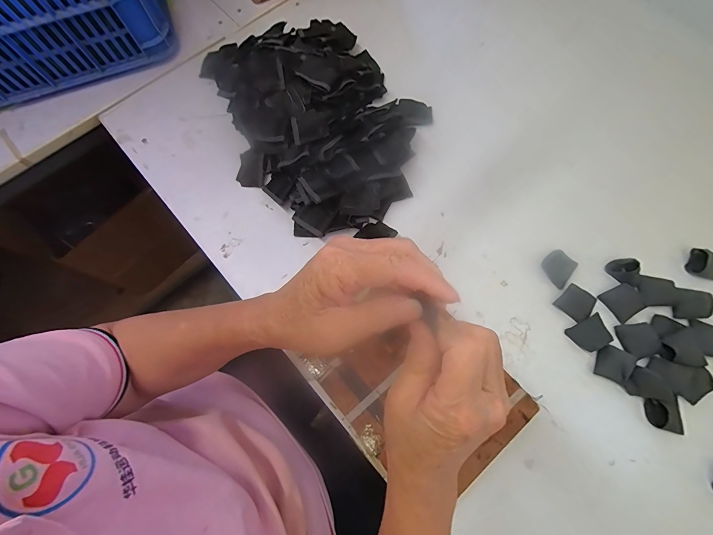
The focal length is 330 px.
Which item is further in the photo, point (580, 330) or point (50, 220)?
point (50, 220)

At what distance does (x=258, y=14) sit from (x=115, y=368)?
0.672 meters

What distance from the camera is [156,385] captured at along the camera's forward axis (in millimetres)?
291

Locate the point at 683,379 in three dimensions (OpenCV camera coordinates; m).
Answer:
(0.370, 0.127, 0.370)

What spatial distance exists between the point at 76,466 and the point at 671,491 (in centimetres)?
54.4

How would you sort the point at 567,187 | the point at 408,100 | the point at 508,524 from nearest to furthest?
the point at 508,524 → the point at 567,187 → the point at 408,100

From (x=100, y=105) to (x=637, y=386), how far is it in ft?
2.945

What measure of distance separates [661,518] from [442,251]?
37.0cm

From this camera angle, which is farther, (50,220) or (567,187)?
(50,220)

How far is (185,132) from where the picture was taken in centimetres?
54.2

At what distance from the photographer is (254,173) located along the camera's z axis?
1.611 ft

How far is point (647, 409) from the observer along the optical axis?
14.83 inches

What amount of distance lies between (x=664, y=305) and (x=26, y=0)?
3.180ft

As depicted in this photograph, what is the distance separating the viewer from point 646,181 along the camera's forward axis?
18.49 inches

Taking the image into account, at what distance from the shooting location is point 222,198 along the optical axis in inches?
19.52

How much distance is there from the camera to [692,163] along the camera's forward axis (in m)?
0.468

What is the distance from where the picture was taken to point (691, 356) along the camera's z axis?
0.373m

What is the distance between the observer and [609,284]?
1.383 feet

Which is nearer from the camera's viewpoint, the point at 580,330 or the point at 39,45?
the point at 580,330

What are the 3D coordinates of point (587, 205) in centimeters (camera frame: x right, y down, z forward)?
(32.9, -8.7, 46.4)

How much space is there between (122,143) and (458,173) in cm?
55.1

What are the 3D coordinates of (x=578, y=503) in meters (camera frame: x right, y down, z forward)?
(0.243, 0.257, 0.357)

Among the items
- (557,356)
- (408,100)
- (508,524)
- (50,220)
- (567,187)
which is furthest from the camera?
(50,220)
